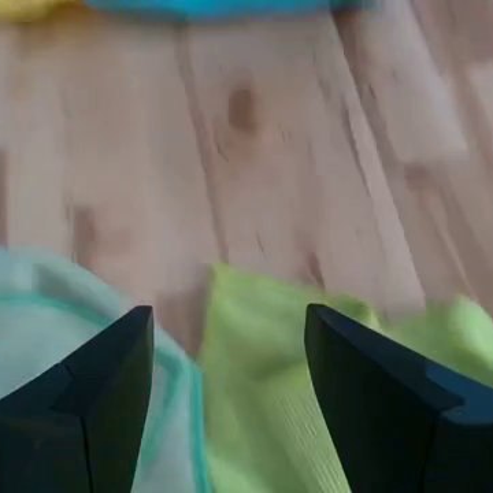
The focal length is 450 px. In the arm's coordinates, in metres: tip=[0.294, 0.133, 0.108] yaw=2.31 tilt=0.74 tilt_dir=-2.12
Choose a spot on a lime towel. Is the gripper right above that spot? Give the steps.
Lime towel: pixel (295, 390)
Spot straight below the gripper: (273, 364)
Error right in the picture ≈ 0.010 m
Error up in the picture ≈ -0.013 m
Picture right, in the arm's axes = (cos(yaw), sin(yaw)) = (cos(2.31), sin(2.31)) = (-0.674, 0.739)
Picture up, in the arm's axes = (-sin(yaw), cos(yaw)) = (-0.739, -0.674)
Move = error right * picture right + error up * picture up = 0.010 * (-0.674, 0.739) + (-0.013) * (-0.739, -0.674) = (0.003, 0.016) m
New position = tip + move = (0.294, 0.133) + (0.003, 0.016) = (0.297, 0.149) m
Length of the move = sqrt(0.003^2 + 0.016^2) = 0.016 m
Lined up (within 0.02 m)? 0.016 < 0.02, so yes
